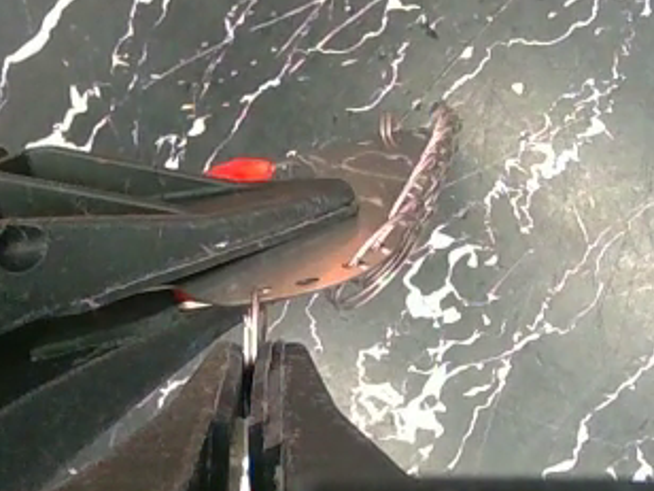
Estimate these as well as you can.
[request] Say the depth of point (241,22). In cm, please.
[reply] 38.8
[request] In the actual world, point (241,22) is how far from point (517,455), in cm?
[reply] 23.5
[request] Camera-to-point (517,455) range, in cm?
[reply] 37.8
[request] Let me know the depth of point (589,383). In cm, please.
[reply] 37.0
[request] Out of point (417,18) and point (117,417), which is closer in?
[reply] point (117,417)
[request] From the camera, how far is point (175,156), in cm?
[reply] 39.8
[request] What's the camera's distance to point (601,256), in cm?
[reply] 36.6
